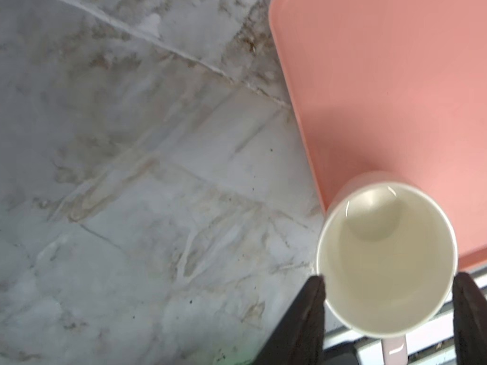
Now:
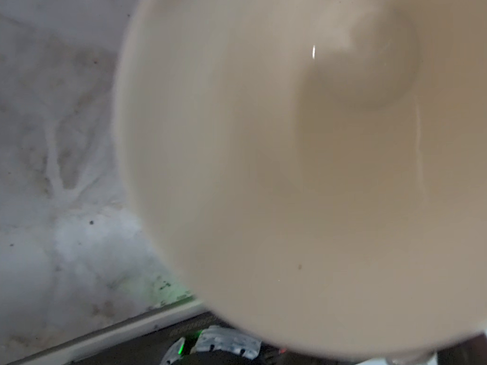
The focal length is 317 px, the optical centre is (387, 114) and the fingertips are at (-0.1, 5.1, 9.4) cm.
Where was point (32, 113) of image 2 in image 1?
[185, 226]
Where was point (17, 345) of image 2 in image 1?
out of view
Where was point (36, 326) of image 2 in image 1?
out of view
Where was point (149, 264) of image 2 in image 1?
[216, 339]
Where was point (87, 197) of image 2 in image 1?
[195, 282]
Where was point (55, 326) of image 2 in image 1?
out of view
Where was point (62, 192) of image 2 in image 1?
[181, 279]
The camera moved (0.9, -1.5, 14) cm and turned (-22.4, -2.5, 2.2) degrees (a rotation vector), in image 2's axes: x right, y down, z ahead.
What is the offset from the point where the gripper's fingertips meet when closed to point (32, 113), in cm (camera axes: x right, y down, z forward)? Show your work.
Match in image 1: (185, 226)
Lens distortion: small
With the camera's turn undone = (185, 226) rotated by (22.4, 2.5, -2.2) degrees = (217, 103)
Disparity in x = 217 - 32 = 185 px
Pixels from centre = 217 - 387 = -170 px
Depth = (focal length * move right - pixels from centre * move ahead) / disparity = (317 * 0.9 - (-170) * 14) / 185 = (285.3 - (-2380)) / 185 = 2665.3 / 185 = 14.4 cm
Right of the camera = (x - centre x) * depth / focal length = (32 - 387) * 14.4 / 317 = -16.1 cm
Down from the camera = (y - centre y) * depth / focal length = (113 - 114) * 14.4 / 317 = 0.0 cm
Offset = (right, down, depth) - fingertips = (-16.1, 0.0, 14.4) - (-0.1, 5.1, 9.4) = (-16.0, -5.1, 5.0) cm
Between the fingers? no
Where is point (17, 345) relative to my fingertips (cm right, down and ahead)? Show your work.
Match in image 1: out of view, so can't triangulate
Depth by eye ~ 19.1 cm
Right of the camera ~ -22.5 cm
Down from the camera ~ 13.0 cm
Offset = (right, down, depth) - fingertips = (-22.5, 13.0, 19.1) - (-0.1, 5.1, 9.4) = (-22.4, 7.9, 9.7) cm
Between the fingers? no
